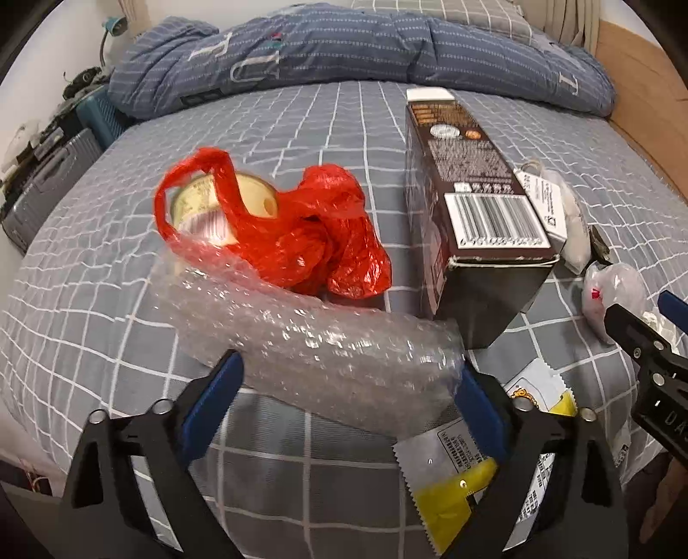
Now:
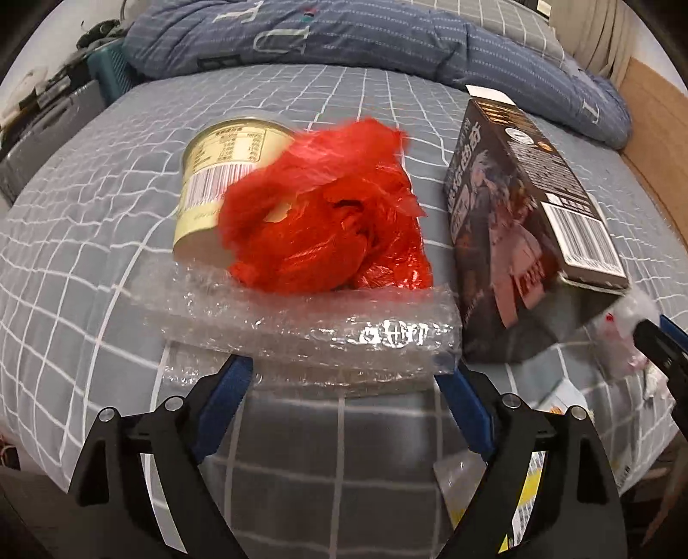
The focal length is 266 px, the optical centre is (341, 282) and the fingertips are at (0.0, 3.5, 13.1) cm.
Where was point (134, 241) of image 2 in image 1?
[141, 278]
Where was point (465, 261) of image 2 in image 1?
[416, 258]
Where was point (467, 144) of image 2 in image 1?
[408, 148]
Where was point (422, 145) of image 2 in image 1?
[387, 154]
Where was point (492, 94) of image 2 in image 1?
[432, 93]
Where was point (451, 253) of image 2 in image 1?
[409, 251]
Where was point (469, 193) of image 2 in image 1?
[411, 193]
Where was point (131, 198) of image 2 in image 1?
[135, 241]
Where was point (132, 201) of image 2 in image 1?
[136, 244]
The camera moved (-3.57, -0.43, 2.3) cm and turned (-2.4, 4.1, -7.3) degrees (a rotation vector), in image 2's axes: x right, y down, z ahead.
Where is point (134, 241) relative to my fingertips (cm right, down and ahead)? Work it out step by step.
Match in image 1: (141, 278)
Lens distortion: too large to triangulate
Estimated depth ≈ 15.0 cm
Right of the camera ≈ -15.3 cm
Down from the camera ≈ -3.0 cm
Offset = (right, down, depth) - fingertips = (-15.3, -3.0, 15.0) - (0.0, 3.5, 13.1) = (-15.3, -6.5, 1.9) cm
If I closed now, would that point be between the fingertips? no
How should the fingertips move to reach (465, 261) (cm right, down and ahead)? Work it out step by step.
Match in image 1: (416, 258)
Lens distortion: too large to triangulate
Estimated depth ≈ 14.6 cm
Right of the camera ≈ 7.4 cm
Down from the camera ≈ -1.3 cm
Offset = (right, down, depth) - fingertips = (7.4, -1.3, 14.6) - (0.0, 3.5, 13.1) = (7.4, -4.8, 1.5) cm
If I closed now, would that point be between the fingertips? no
